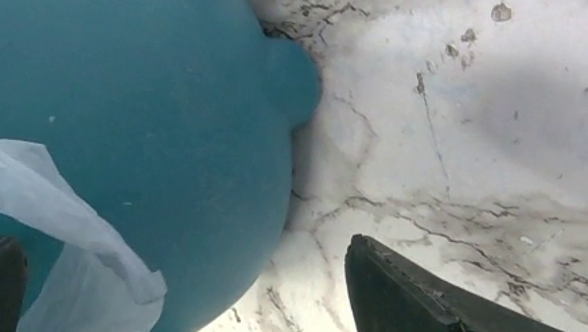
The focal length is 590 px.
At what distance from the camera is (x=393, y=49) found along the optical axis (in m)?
0.206

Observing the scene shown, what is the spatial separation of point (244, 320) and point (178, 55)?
0.642 feet

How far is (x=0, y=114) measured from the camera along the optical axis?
0.142m

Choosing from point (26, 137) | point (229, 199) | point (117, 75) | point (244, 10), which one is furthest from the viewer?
point (244, 10)

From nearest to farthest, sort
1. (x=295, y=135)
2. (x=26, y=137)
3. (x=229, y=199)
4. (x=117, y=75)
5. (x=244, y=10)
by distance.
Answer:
(x=26, y=137) < (x=117, y=75) < (x=229, y=199) < (x=244, y=10) < (x=295, y=135)

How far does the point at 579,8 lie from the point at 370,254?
87 mm

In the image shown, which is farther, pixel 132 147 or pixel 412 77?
pixel 412 77

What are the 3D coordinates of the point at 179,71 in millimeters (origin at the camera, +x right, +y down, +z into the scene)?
(-37, -30, 186)

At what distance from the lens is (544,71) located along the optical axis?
172mm

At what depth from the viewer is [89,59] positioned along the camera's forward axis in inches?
6.47

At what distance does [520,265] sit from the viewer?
7.70 inches

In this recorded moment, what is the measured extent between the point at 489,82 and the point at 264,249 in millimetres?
106

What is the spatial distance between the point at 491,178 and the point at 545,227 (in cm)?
2.1

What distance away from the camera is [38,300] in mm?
142

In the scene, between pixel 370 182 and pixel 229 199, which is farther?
pixel 370 182

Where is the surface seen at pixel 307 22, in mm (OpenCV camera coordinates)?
(4, -56, 231)

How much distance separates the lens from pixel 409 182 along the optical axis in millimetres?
218

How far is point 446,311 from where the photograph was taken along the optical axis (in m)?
0.096

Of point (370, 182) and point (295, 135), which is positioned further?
point (295, 135)

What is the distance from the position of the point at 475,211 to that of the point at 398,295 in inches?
3.87

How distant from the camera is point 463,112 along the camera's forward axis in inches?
7.64

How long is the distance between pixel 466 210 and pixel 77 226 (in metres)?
0.128

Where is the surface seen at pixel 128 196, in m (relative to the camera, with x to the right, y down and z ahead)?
(-0.049, 0.009, 0.169)
